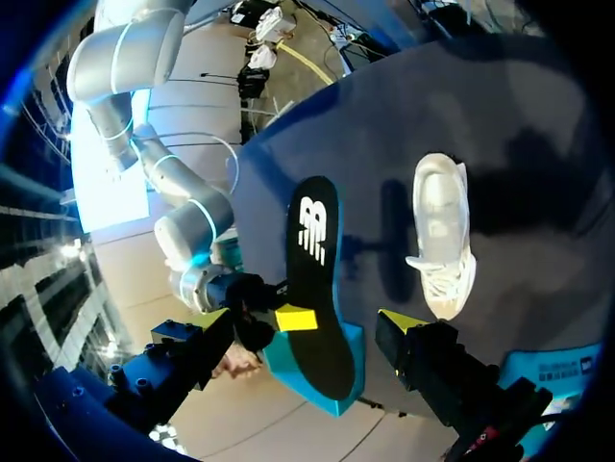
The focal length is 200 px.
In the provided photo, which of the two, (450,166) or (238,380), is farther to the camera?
(238,380)

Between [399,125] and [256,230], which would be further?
[256,230]

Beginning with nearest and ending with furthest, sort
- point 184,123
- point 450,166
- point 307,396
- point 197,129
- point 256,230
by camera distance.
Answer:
point 450,166 < point 307,396 < point 256,230 < point 184,123 < point 197,129

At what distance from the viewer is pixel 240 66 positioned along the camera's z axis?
1.768 m

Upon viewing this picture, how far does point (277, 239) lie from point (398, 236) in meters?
0.432

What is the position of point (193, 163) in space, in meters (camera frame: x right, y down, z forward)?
(-1.154, -0.749, 1.772)

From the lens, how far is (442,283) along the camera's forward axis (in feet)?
0.830

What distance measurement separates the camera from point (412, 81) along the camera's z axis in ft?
0.895

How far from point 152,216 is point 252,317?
200.9 centimetres

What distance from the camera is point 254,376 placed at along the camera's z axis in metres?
1.907

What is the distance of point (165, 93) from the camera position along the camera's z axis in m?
1.329

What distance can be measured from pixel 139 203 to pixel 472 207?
181.4 centimetres

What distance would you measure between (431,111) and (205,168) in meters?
2.111

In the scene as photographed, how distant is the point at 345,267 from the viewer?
0.509 meters

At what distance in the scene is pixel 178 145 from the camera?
1604 mm

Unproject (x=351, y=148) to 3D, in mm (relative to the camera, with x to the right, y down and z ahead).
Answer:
(103, -197, 424)

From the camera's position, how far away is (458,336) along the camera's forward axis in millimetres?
302

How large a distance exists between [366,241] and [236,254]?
63.68 inches

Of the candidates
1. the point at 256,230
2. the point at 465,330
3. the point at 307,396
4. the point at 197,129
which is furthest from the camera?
the point at 197,129

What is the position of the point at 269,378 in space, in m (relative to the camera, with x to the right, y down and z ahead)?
(-0.417, 1.647, 1.906)

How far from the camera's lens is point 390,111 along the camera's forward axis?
33.1cm

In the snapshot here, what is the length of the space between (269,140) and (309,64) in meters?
1.326

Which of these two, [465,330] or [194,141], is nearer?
[465,330]
